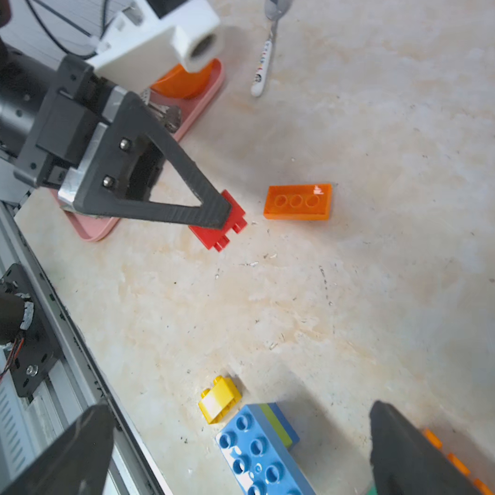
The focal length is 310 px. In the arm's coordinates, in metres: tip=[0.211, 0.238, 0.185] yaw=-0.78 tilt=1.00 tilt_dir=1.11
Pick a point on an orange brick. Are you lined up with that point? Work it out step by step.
Orange brick: pixel (298, 201)
Spot straight below the gripper: (345, 406)
Error right in the picture ≈ -0.019 m
Error up in the picture ≈ 0.163 m
Picture right, in the arm's axes = (cos(yaw), sin(yaw)) = (cos(-0.78), sin(-0.78)) = (0.711, -0.703)
Picture up, in the arm's axes = (-sin(yaw), cos(yaw)) = (0.703, 0.711)
Move = error right · picture right + error up · picture up = -0.019 · (0.711, -0.703) + 0.163 · (0.703, 0.711) = (0.101, 0.129) m
Goal = tip + move = (0.211, 0.238) + (0.101, 0.129) = (0.312, 0.367) m
Distance to move = √(0.101² + 0.129²) = 0.164 m
Lined up (within 0.02 m)? 0.164 ≥ 0.02, so no
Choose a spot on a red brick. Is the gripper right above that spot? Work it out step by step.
Red brick: pixel (233, 222)
Spot straight below the gripper: (345, 406)
Error right in the picture ≈ -0.031 m
Error up in the picture ≈ 0.091 m
Picture right, in the arm's axes = (cos(yaw), sin(yaw)) = (cos(-0.78), sin(-0.78)) = (0.711, -0.703)
Picture up, in the arm's axes = (-sin(yaw), cos(yaw)) = (0.703, 0.711)
Move = error right · picture right + error up · picture up = -0.031 · (0.711, -0.703) + 0.091 · (0.703, 0.711) = (0.042, 0.086) m
Goal = tip + move = (0.211, 0.238) + (0.042, 0.086) = (0.253, 0.324) m
Distance to move = √(0.042² + 0.086²) = 0.096 m
Lined up (within 0.02 m)? 0.096 ≥ 0.02, so no
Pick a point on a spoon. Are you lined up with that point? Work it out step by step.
Spoon: pixel (271, 32)
Spot straight below the gripper: (345, 406)
Error right in the picture ≈ -0.036 m
Error up in the picture ≈ 0.415 m
Picture right, in the arm's axes = (cos(yaw), sin(yaw)) = (cos(-0.78), sin(-0.78)) = (0.711, -0.703)
Picture up, in the arm's axes = (-sin(yaw), cos(yaw)) = (0.703, 0.711)
Move = error right · picture right + error up · picture up = -0.036 · (0.711, -0.703) + 0.415 · (0.703, 0.711) = (0.266, 0.320) m
Goal = tip + move = (0.211, 0.238) + (0.266, 0.320) = (0.477, 0.558) m
Distance to move = √(0.266² + 0.320²) = 0.416 m
Lined up (within 0.02 m)? 0.416 ≥ 0.02, so no
